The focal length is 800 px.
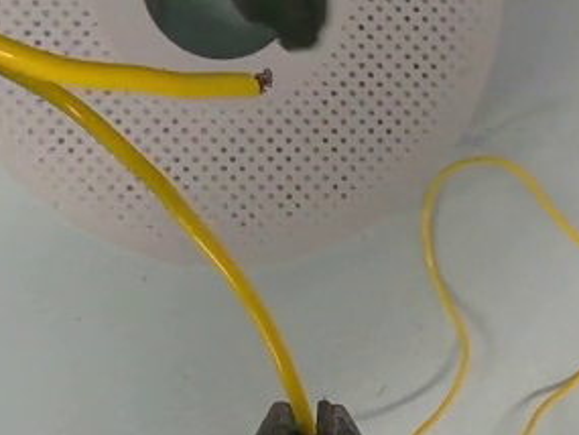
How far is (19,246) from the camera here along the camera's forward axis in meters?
0.344

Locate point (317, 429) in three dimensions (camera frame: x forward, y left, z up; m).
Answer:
(0.122, -0.004, -0.033)

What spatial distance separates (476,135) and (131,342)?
17.7 cm

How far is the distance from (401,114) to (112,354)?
0.529 ft

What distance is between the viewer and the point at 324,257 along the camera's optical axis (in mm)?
352

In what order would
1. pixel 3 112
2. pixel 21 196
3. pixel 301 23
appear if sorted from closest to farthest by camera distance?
pixel 301 23 → pixel 3 112 → pixel 21 196

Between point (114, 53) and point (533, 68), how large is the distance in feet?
0.605

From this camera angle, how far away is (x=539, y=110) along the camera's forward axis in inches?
14.15

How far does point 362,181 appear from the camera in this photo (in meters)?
0.288

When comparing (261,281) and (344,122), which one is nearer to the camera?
(344,122)

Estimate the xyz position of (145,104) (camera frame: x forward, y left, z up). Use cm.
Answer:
(28.4, 5.0, 3.8)

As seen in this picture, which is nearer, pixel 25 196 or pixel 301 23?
pixel 301 23

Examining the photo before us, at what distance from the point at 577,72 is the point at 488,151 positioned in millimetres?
54

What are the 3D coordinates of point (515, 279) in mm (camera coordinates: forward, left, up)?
(357, -102, -28)

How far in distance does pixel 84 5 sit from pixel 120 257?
0.109m

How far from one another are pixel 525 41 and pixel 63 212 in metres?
0.212

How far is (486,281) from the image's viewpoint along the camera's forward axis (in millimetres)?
356

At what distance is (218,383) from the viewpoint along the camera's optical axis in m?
0.348

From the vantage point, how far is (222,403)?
347 mm

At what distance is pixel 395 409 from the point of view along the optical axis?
0.352 m

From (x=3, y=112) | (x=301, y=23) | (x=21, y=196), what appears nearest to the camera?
(x=301, y=23)

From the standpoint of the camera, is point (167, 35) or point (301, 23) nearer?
point (301, 23)

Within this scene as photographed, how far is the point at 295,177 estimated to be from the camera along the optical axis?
28.7 cm
